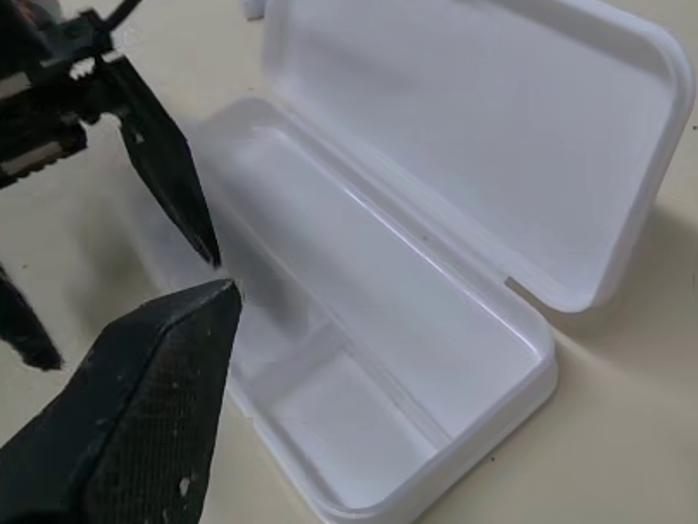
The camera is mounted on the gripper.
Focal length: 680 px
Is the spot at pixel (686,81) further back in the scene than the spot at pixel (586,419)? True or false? False
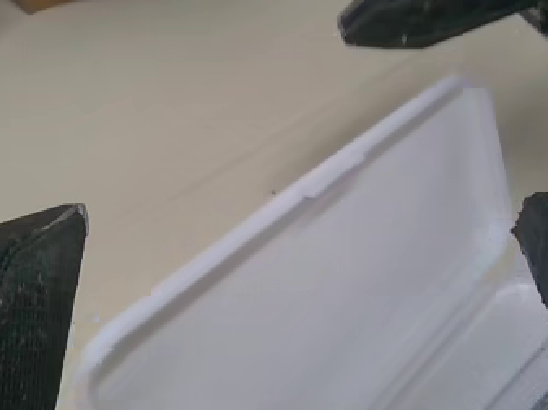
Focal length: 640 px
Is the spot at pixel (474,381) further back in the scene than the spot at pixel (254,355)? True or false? True
